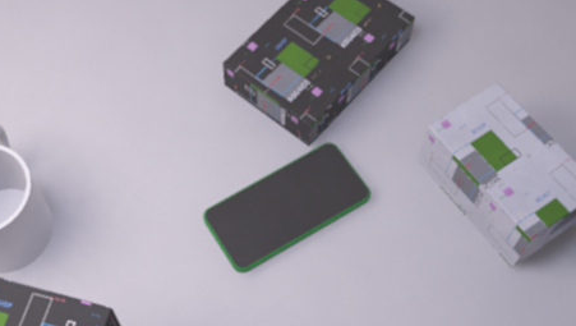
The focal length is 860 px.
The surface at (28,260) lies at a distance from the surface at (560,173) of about 453 mm.
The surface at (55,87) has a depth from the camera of 826 mm.
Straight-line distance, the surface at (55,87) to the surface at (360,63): 295 mm.
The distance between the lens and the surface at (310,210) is 763 mm.
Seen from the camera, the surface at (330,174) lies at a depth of 780 mm.
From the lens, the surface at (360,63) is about 799 mm away.
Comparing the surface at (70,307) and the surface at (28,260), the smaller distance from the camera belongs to the surface at (70,307).
